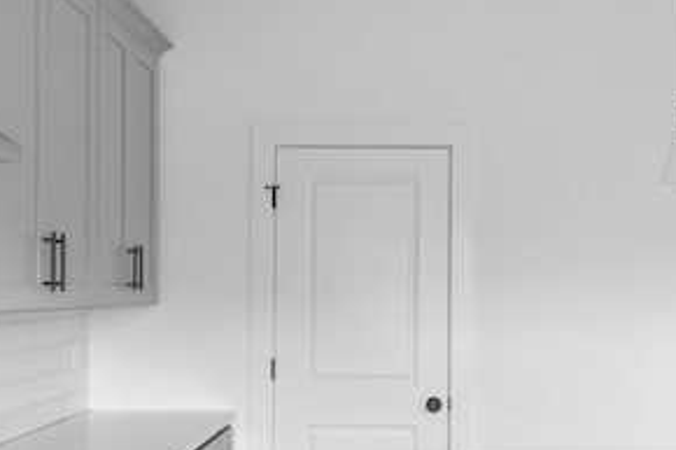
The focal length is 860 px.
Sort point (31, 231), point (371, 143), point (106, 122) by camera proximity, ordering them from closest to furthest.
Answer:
point (31, 231), point (106, 122), point (371, 143)

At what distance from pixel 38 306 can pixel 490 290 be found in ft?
6.04

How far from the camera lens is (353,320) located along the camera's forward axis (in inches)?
143

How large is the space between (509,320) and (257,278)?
3.55 ft

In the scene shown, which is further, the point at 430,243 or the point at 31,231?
the point at 430,243

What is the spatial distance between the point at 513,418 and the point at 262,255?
4.17ft

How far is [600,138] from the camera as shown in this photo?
3.62 metres

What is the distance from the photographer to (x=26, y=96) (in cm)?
248

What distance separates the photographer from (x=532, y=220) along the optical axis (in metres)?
3.62

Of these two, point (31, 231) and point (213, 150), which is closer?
point (31, 231)

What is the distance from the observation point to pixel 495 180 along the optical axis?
11.9ft

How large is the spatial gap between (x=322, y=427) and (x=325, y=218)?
2.92ft

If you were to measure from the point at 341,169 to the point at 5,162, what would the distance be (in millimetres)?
1616

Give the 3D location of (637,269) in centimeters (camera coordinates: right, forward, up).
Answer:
(127, 357, -19)

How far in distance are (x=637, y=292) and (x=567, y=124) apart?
30.4 inches

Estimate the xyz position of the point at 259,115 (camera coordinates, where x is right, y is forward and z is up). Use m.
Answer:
(-0.32, 3.75, 0.46)

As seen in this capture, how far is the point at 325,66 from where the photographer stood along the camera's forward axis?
3.74 meters

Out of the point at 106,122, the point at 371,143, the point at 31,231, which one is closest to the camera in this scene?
the point at 31,231

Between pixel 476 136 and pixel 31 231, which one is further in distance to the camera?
pixel 476 136

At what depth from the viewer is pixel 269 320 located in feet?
12.0

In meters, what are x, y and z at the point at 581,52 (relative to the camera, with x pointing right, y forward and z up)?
(1.04, 3.66, 0.73)

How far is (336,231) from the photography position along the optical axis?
3673 mm

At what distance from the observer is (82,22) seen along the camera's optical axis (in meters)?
2.89
